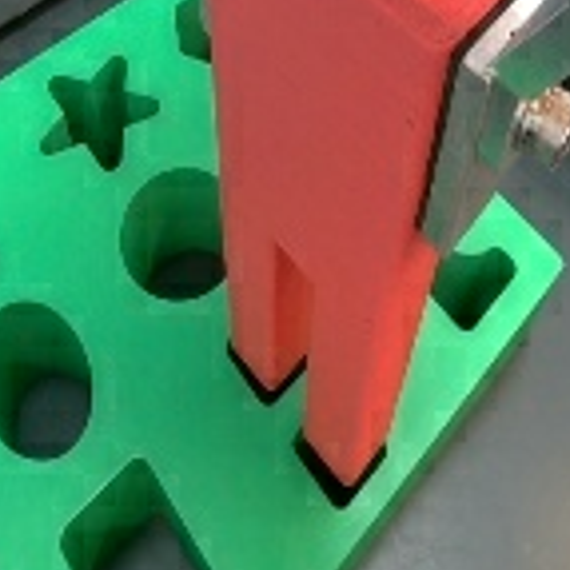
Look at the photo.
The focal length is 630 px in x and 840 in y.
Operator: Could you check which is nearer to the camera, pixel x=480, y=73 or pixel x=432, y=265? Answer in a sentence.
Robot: It looks like pixel x=480, y=73 is nearer.
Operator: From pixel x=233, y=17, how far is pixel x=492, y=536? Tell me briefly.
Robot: About 210 millimetres.
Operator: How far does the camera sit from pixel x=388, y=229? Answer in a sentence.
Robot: Its depth is about 138 millimetres.
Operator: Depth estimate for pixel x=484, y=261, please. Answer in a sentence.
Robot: I'd say 277 millimetres.
